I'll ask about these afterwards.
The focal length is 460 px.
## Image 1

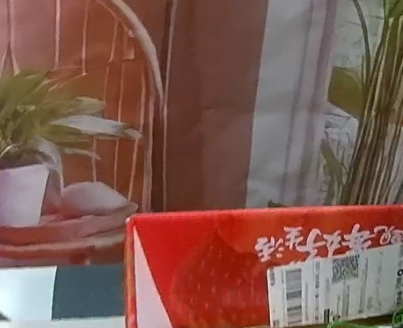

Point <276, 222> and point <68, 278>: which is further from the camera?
point <68, 278>
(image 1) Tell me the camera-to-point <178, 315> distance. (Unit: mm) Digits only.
356
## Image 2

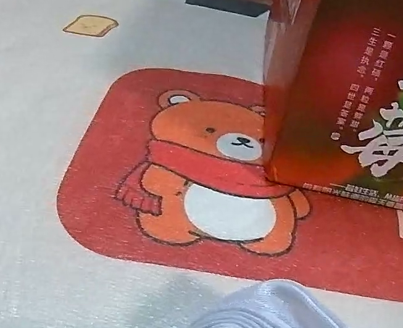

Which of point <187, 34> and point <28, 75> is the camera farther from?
point <187, 34>
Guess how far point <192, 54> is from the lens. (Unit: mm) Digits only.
363
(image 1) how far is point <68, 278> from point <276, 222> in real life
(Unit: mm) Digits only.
247
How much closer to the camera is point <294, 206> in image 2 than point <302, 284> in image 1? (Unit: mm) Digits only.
116
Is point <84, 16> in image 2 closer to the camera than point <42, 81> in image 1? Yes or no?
yes
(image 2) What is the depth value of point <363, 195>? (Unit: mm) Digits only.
247
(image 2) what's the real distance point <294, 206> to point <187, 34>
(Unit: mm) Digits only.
214
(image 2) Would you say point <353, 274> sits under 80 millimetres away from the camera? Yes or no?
no
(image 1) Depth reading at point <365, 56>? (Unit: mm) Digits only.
551
